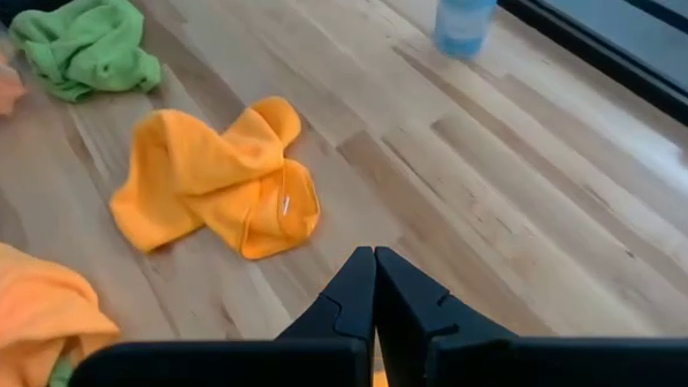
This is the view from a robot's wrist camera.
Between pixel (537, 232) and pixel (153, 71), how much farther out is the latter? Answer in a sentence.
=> Pixel (153, 71) is more remote from the camera than pixel (537, 232) by 112 mm.
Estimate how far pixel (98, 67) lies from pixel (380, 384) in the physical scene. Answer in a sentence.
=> Measured point to point, pixel (380, 384) and pixel (98, 67) are 464 mm apart.
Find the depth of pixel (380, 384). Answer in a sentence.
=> The camera is separated from pixel (380, 384) by 279 mm.
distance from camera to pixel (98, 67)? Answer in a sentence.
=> The distance from the camera to pixel (98, 67) is 441 mm.
